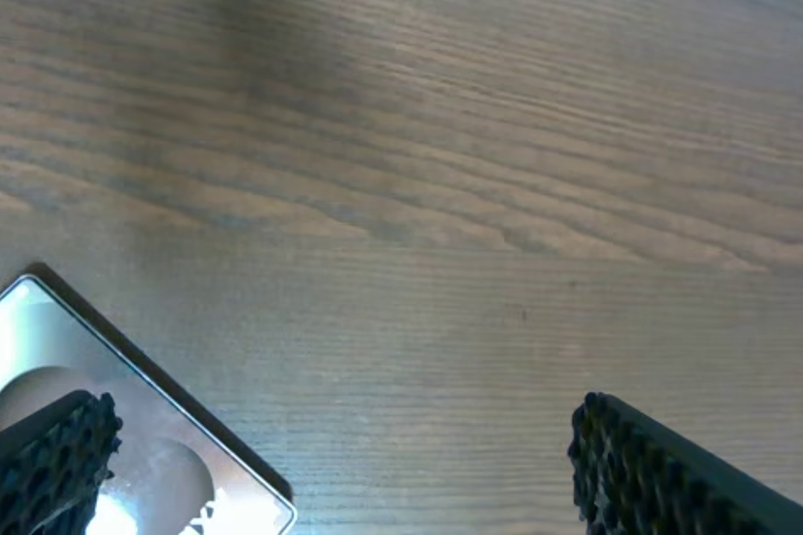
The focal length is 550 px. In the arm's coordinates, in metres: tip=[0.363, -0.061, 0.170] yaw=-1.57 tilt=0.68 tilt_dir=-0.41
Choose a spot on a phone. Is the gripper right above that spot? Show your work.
Phone: pixel (38, 349)
Where the gripper would land: (227, 356)
Error right in the picture ~ -0.080 m
Error up in the picture ~ 0.004 m
Picture right, in the arm's axes = (cos(yaw), sin(yaw)) = (cos(-1.57), sin(-1.57)) = (0.001, -1.000)
Picture up, in the arm's axes = (-sin(yaw), cos(yaw)) = (1.000, 0.001)
Move = error right * picture right + error up * picture up = -0.080 * (0.001, -1.000) + 0.004 * (1.000, 0.001) = (0.004, 0.080) m
Target = tip + move = (0.363, -0.061) + (0.004, 0.080) = (0.367, 0.019) m
Length of the move = sqrt(0.004**2 + 0.080**2) = 0.080 m
Lined up (within 0.02 m)? 0.080 >= 0.02, so no
